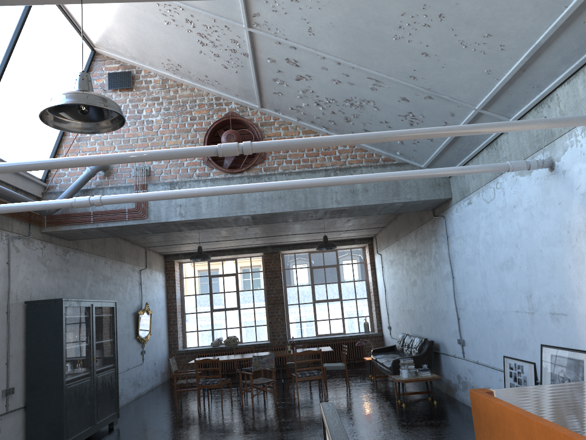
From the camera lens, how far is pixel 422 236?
34.3 feet

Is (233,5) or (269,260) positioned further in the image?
(269,260)

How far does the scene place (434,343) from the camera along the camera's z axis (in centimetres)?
1024

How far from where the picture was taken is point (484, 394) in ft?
14.1

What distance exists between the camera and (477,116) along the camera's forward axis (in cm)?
618

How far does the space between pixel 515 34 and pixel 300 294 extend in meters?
13.4

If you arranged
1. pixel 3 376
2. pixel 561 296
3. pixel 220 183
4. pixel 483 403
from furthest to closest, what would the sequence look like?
pixel 220 183
pixel 3 376
pixel 561 296
pixel 483 403

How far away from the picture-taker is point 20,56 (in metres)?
7.10

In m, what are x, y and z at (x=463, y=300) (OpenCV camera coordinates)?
(2.79, 1.32, 8.31)

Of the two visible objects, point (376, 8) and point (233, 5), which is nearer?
point (376, 8)

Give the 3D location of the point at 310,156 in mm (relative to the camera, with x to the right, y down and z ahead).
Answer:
(297, -1076, 8639)

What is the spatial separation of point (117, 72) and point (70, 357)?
4.80 meters

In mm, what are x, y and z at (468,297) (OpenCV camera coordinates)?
(2784, 1227, 8029)

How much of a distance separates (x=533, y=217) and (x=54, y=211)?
698cm

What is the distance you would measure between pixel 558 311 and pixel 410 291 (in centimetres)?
662

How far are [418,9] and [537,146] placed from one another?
6.75 feet

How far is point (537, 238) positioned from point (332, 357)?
36.3 feet

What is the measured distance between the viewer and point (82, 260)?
9914mm

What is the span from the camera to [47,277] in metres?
8.45

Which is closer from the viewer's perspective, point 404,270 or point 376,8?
point 376,8

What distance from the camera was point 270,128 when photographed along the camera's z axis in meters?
8.73

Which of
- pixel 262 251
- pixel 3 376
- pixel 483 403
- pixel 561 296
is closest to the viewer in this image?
pixel 483 403

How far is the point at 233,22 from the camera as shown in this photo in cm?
615
